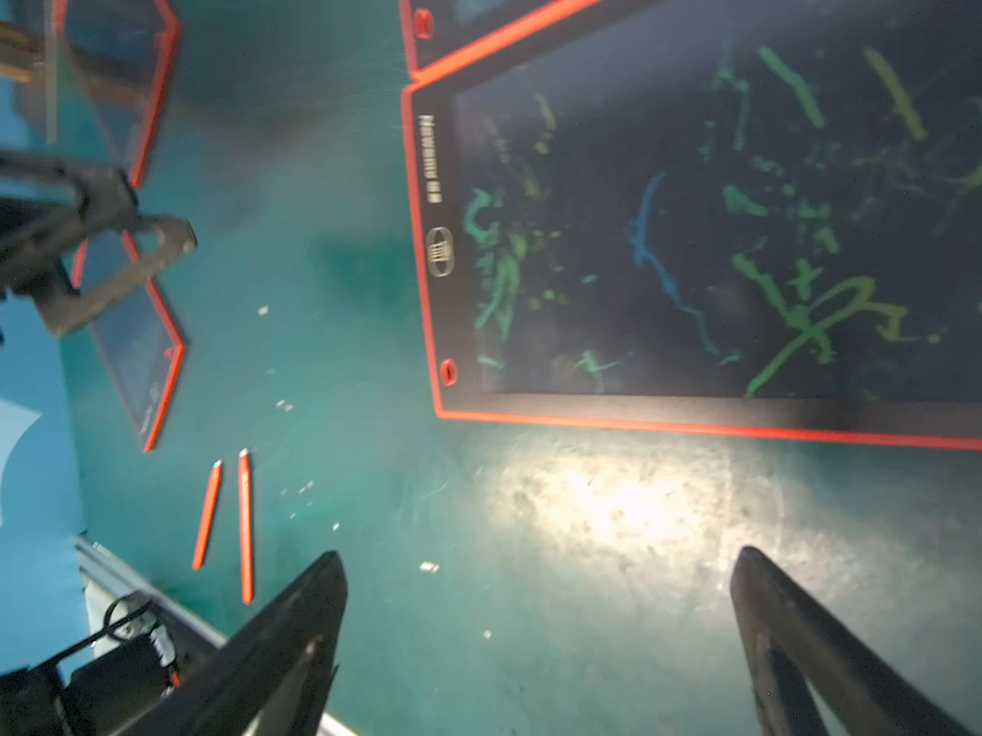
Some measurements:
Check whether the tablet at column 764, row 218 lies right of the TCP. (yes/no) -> Yes
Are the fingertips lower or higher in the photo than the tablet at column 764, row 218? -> Lower
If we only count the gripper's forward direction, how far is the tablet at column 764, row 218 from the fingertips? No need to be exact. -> 7 cm
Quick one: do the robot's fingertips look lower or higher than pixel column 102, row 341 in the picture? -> Lower
